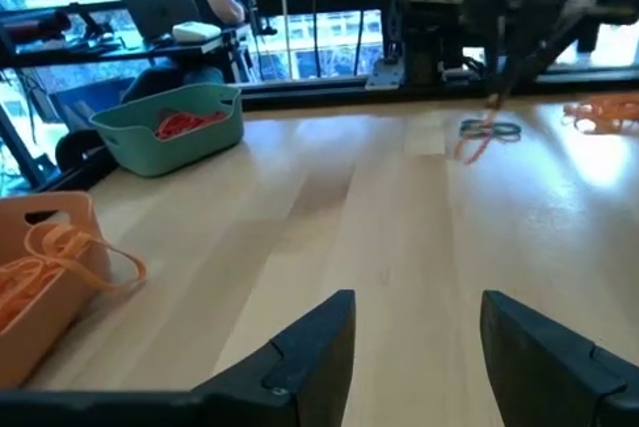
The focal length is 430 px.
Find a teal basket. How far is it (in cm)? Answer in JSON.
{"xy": [150, 157], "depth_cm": 43.2}
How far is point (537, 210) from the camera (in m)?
0.337
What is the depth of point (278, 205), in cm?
37.7
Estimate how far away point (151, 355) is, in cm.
24.2
